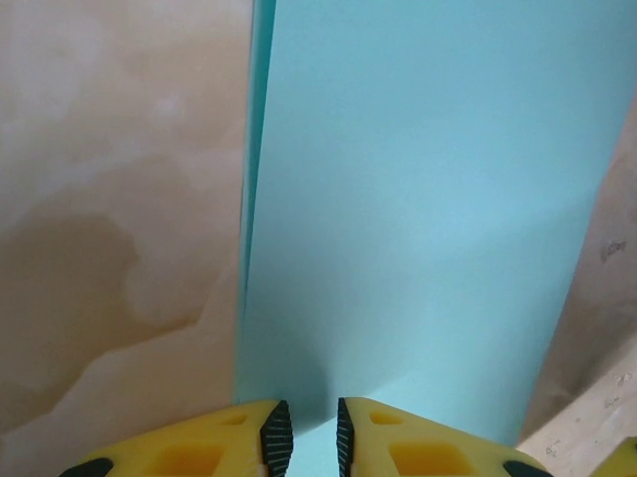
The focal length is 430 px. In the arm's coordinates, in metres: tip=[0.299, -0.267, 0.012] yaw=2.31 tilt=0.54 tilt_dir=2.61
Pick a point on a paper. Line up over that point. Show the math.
Paper: pixel (420, 211)
Going straight down, the gripper lands at: (303, 413)
Offset right in the picture ≈ 0.029 m
Offset up in the picture ≈ 0.042 m
Picture right, in the arm's axes = (cos(yaw), sin(yaw)) = (cos(2.31), sin(2.31)) = (-0.674, 0.739)
Picture up, in the arm's axes = (-sin(yaw), cos(yaw)) = (-0.739, -0.674)
Move = offset right * picture right + offset up * picture up = 0.029 * (-0.674, 0.739) + 0.042 * (-0.739, -0.674) = (-0.051, -0.007) m
New position = tip + move = (0.299, -0.267) + (-0.051, -0.007) = (0.248, -0.274) m
Distance to move = sqrt((-0.051)^2 + (-0.007)^2) = 0.051 m
Lined up to begin with (within 0.02 m)? 0.051 >= 0.02, so no
